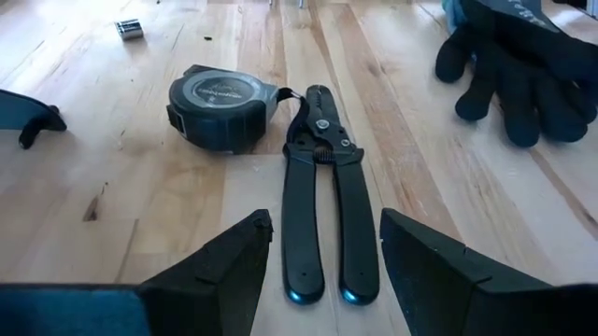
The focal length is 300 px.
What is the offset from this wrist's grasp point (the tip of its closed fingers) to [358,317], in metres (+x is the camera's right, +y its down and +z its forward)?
(0.016, 0.047, 0.026)

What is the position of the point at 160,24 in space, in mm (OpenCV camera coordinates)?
(-148, -154, 316)

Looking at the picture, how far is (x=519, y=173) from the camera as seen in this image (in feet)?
0.658

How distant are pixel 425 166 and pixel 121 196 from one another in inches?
7.40

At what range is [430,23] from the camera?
353mm

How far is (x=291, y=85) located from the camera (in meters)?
0.254

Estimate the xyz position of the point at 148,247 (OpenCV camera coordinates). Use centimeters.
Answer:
(-7.7, 3.9, 15.2)

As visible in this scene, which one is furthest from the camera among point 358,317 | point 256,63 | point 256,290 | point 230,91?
point 256,63

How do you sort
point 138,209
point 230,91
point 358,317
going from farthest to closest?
point 230,91, point 138,209, point 358,317

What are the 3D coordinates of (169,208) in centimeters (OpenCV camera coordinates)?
(-7.3, 2.1, 16.8)

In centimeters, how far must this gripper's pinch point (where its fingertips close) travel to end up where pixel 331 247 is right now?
5.1

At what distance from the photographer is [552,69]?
0.246m

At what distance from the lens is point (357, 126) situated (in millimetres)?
223

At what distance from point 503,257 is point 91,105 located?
0.288 meters

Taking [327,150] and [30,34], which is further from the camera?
[30,34]

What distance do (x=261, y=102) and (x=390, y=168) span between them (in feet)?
0.304

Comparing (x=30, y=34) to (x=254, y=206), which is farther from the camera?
(x=30, y=34)

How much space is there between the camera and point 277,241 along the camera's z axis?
0.158 metres

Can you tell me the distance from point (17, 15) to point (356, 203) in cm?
39.9

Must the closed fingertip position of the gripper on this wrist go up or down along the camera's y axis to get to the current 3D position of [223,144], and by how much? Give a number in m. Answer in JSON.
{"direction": "up", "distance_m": 0.035}

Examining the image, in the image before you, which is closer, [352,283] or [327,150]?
[352,283]

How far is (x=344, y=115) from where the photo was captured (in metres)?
0.231

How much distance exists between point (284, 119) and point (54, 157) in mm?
150

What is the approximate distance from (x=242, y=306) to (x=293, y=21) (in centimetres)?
33.2

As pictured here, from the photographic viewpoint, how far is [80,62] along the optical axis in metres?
0.262

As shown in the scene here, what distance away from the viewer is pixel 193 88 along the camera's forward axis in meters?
0.189

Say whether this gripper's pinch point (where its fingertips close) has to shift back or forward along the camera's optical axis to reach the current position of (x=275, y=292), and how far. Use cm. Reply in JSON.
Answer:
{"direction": "forward", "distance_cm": 3.1}
